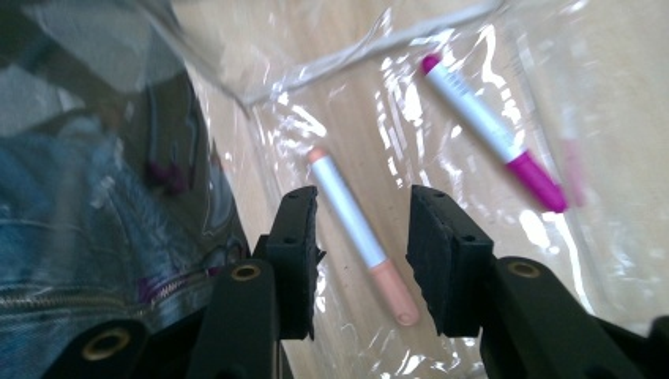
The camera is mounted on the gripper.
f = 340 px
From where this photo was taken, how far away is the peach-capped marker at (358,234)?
The z-distance from the camera to the peach-capped marker at (358,234) is 232 millimeters.

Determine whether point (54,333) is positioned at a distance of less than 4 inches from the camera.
No.

